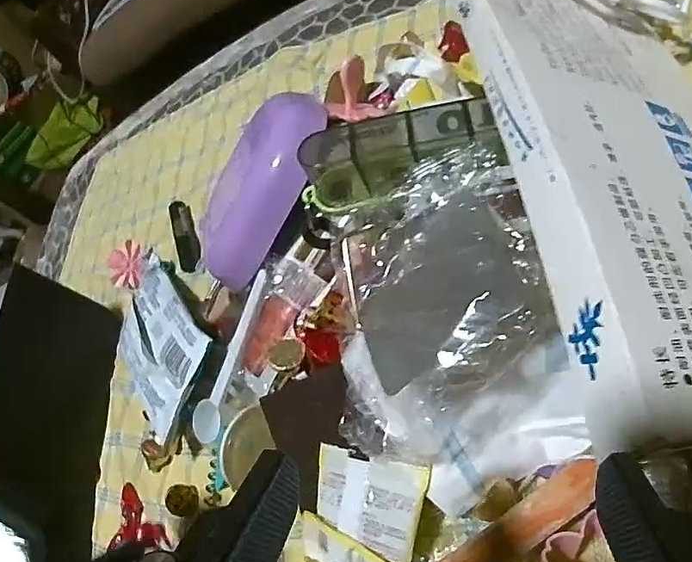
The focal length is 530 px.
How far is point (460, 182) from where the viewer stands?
0.680 ft

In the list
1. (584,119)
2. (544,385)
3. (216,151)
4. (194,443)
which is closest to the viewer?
(584,119)

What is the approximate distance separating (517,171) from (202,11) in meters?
1.043

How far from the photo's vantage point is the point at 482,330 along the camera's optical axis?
18.7 cm

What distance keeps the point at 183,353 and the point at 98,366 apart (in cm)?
15.7

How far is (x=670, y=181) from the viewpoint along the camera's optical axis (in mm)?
169

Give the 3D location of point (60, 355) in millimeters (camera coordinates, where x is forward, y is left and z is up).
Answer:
(391, 239, -55)

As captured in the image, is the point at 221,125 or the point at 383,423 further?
the point at 221,125

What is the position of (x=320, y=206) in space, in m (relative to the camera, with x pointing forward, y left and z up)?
(0.259, 0.013, 0.036)

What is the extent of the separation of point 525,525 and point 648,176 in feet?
0.460

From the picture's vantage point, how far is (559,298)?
152 millimetres

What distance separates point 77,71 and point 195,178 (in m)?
1.032

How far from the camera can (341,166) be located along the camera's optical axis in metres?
0.232

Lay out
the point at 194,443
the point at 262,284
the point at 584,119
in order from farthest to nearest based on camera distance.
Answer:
the point at 194,443, the point at 262,284, the point at 584,119

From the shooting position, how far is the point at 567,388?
0.200 meters

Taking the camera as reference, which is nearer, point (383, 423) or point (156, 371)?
point (383, 423)

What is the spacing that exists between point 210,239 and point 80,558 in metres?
0.283

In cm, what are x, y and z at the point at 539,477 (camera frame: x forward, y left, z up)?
(20.1, -7.9, -8.2)

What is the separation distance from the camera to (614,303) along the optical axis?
13.0 centimetres

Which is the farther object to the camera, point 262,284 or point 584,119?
point 262,284

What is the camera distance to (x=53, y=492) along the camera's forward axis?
0.354 metres

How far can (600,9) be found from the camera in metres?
0.250

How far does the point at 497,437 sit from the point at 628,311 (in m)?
0.103
